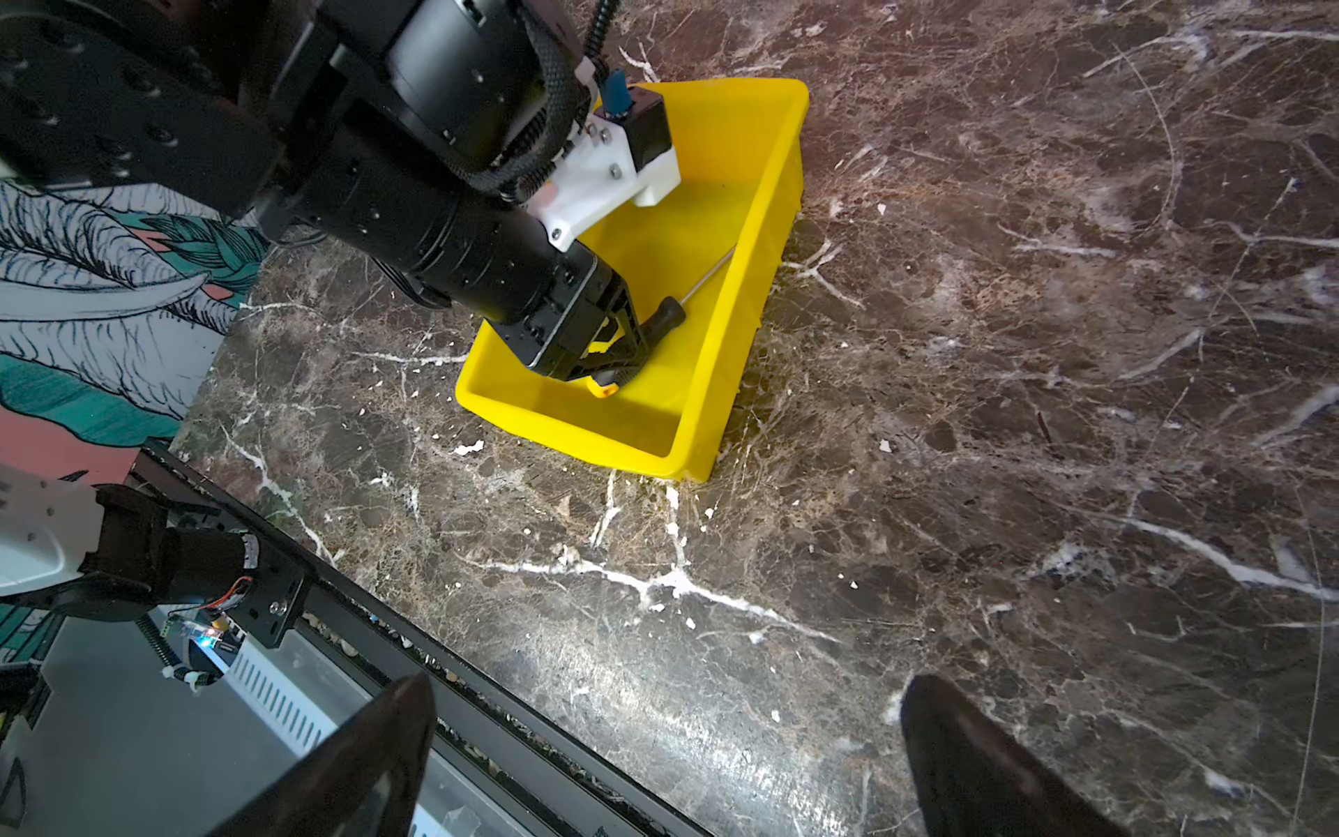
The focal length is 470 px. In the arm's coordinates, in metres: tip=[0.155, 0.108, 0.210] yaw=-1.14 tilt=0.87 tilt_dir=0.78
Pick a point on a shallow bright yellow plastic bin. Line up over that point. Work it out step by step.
Shallow bright yellow plastic bin: pixel (648, 431)
Where the gripper would land: (789, 636)
Error right in the picture ≈ -0.087 m
Error up in the picture ≈ 0.128 m
Picture right, in the arm's axes = (cos(yaw), sin(yaw)) = (cos(-1.14), sin(-1.14)) = (0.418, -0.909)
Picture up, in the arm's axes = (-sin(yaw), cos(yaw)) = (0.909, 0.418)
Move = error right × picture right + error up × picture up = -0.087 × (0.418, -0.909) + 0.128 × (0.909, 0.418) = (0.080, 0.133) m
New position = tip + move = (0.155, 0.108) + (0.080, 0.133) = (0.235, 0.241) m
Distance to move = √(0.080² + 0.133²) = 0.155 m
Lined up to begin with (within 0.02 m)? 0.155 ≥ 0.02, so no
